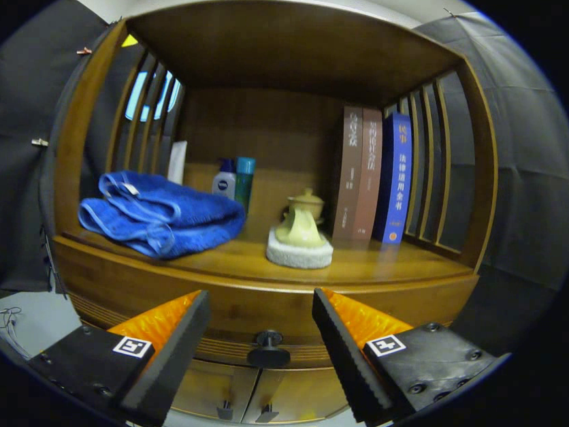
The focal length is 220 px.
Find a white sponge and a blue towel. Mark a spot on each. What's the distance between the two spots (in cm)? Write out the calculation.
White sponge: at (298, 257), depth ≈ 20.9 cm
Blue towel: at (162, 218), depth ≈ 20.9 cm
Difference across the image ≈ 14.3 cm
Depth difference = 20.9 - 20.9 = 0.0 cm
Total distance = √(difference across the image² + depth difference²) = √(14.3² + 0.0²) = 14.3 cm
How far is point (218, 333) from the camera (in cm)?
17.1
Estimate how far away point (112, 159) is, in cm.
27.5
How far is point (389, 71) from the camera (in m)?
0.295
